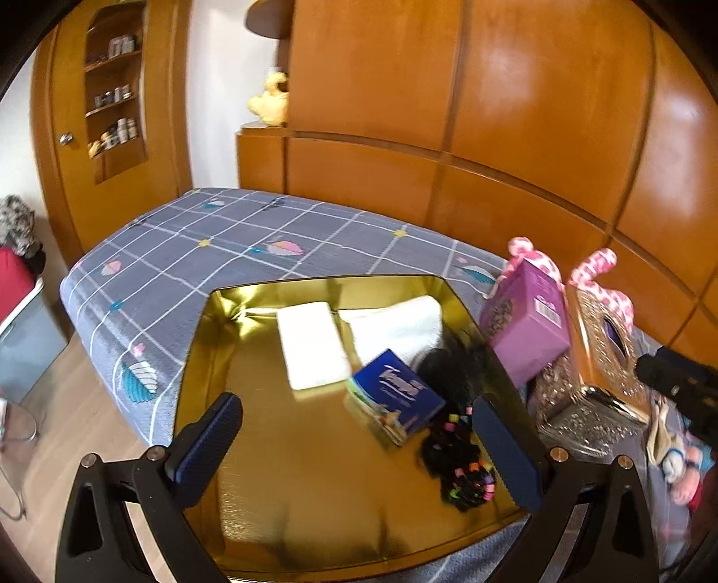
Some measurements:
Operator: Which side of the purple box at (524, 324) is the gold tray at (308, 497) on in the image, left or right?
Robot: Left
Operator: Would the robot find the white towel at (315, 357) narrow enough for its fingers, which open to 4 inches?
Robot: Yep
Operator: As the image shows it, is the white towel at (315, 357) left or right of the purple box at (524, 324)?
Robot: Left
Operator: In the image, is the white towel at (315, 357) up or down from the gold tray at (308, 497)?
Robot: Up
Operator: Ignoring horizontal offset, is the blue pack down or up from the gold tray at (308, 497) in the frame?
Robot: Up
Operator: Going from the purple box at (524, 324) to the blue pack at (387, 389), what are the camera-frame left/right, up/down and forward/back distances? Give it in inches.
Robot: 5.0 inches to the left; 2.1 inches down; 0.4 inches forward
